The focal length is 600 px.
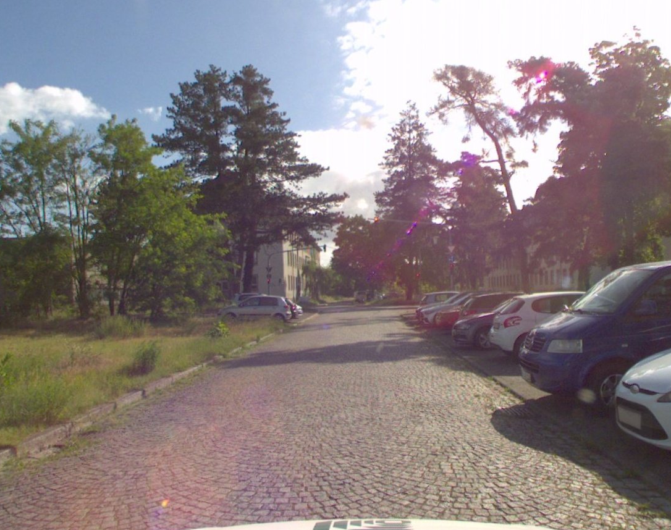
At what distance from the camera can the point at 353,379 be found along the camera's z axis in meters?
10.3

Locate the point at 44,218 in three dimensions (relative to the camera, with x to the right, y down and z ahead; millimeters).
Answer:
(-14651, -2257, 30830)

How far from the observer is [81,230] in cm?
3146

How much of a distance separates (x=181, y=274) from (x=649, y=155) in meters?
25.1

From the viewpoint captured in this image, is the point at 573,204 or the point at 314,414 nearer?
the point at 314,414

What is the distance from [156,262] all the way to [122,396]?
61.6 ft

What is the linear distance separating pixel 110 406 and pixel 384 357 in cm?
672

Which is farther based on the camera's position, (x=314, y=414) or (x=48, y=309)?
(x=48, y=309)

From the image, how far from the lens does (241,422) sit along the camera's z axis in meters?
7.23

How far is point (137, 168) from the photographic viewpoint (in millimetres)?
29882

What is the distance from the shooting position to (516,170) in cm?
4844

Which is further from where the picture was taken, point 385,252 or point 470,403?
point 385,252

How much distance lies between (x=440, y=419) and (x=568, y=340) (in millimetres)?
1930

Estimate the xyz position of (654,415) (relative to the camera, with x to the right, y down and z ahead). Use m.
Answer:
(2.86, 1.33, 5.23)

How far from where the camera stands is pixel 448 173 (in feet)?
232

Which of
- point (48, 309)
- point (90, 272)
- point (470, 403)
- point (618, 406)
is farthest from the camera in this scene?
point (90, 272)

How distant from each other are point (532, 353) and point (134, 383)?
643 cm

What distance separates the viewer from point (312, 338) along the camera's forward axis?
68.0 feet

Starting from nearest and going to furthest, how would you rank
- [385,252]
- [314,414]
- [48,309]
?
1. [314,414]
2. [48,309]
3. [385,252]

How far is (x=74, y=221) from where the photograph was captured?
88.6 feet

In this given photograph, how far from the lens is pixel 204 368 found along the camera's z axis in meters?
13.6

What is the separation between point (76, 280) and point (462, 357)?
2233 cm

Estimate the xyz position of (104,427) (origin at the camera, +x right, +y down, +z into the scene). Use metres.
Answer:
(-2.98, 2.08, 7.77)
